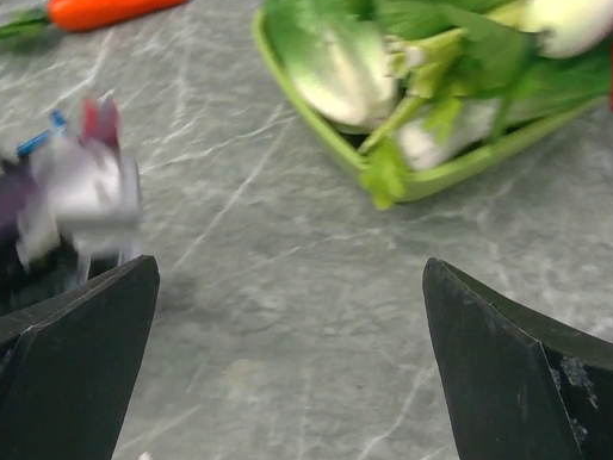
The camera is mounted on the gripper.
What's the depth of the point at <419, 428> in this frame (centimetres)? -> 35.8 centimetres
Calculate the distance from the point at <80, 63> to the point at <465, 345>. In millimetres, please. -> 595 millimetres
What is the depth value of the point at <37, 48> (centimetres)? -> 57.8 centimetres
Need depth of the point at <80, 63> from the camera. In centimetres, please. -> 56.0 centimetres
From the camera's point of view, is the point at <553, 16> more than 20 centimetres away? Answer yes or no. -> yes
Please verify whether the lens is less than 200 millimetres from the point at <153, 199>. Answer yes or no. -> no
